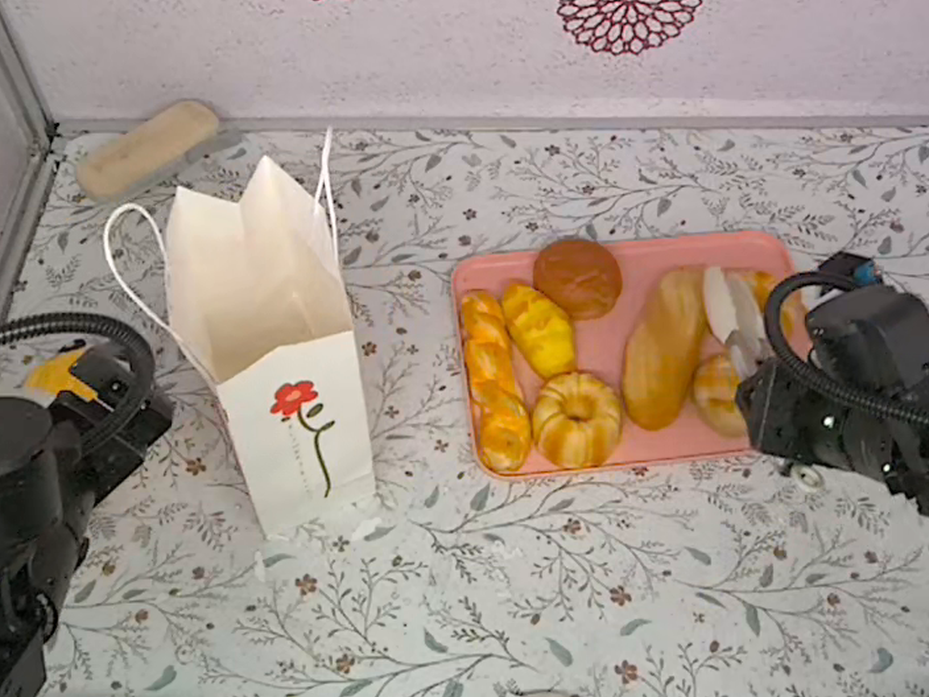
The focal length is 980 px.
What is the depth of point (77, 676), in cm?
83.0
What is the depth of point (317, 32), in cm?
117.9
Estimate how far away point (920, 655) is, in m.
0.84
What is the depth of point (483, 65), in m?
1.23
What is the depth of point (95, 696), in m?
0.83
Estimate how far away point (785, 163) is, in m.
1.21
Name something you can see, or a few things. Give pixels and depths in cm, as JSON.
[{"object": "short twisted fake bread", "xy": [543, 329], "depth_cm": 100.6}]
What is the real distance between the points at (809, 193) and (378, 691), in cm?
73.9
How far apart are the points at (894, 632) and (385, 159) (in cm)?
73.2
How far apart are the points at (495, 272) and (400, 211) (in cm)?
15.4
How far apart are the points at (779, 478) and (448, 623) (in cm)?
34.5
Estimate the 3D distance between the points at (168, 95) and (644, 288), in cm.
63.9
